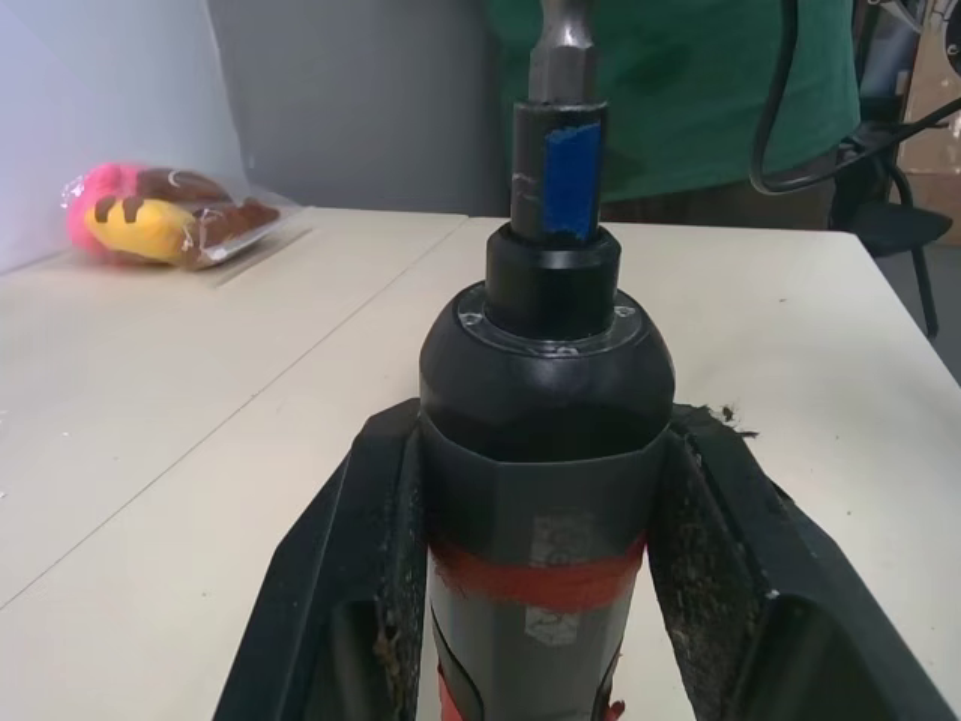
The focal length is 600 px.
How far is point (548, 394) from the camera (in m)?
0.068
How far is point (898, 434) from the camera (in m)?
0.287
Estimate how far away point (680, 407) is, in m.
0.083
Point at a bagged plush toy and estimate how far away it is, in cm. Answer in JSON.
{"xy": [131, 214], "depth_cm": 55.3}
